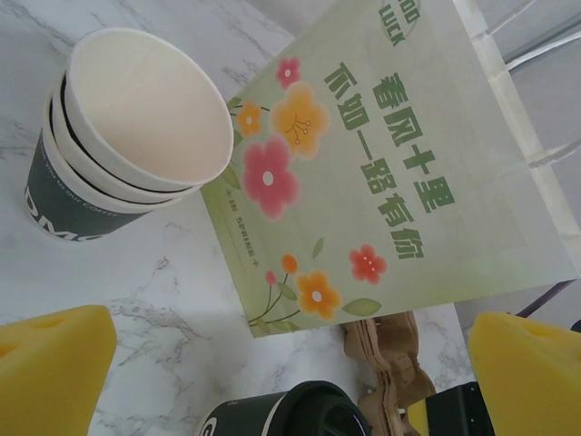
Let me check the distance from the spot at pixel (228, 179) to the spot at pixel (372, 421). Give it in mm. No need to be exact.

320 mm.

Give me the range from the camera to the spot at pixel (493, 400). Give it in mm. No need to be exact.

85 mm.

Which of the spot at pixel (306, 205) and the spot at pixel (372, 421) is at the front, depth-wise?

The spot at pixel (306, 205).

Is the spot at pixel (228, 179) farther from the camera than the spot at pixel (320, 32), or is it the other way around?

The spot at pixel (228, 179).

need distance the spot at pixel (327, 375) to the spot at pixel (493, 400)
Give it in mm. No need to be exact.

346 mm.

